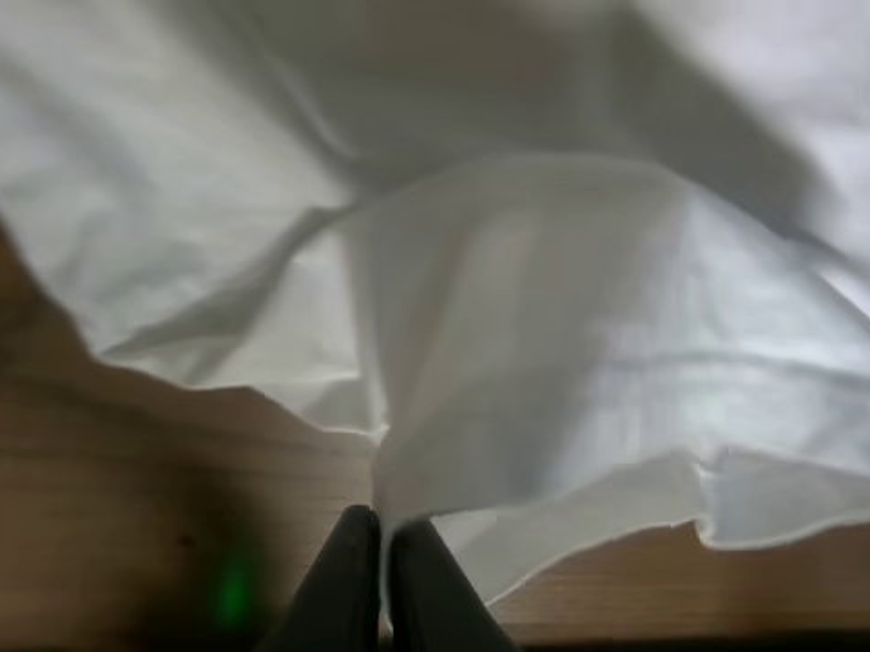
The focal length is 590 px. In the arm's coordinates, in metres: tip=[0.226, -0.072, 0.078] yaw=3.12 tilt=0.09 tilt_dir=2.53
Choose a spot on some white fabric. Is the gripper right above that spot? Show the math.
White fabric: pixel (483, 220)
Where the gripper would land: (359, 295)
Offset right in the picture ~ 0.035 m
Offset up in the picture ~ 0.022 m
Picture right, in the arm's axes = (cos(yaw), sin(yaw)) = (cos(3.12), sin(3.12)) = (-1.000, 0.022)
Picture up, in the arm's axes = (-sin(yaw), cos(yaw)) = (-0.022, -1.000)
Move = offset right * picture right + offset up * picture up = 0.035 * (-1.000, 0.022) + 0.022 * (-0.022, -1.000) = (-0.035, -0.021) m
Goal = tip + move = (0.226, -0.072) + (-0.035, -0.021) = (0.191, -0.093) m
Distance to move = sqrt((-0.035)**2 + (-0.021)**2) = 0.041 m
Lined up (within 0.02 m)? 0.041 >= 0.02, so no
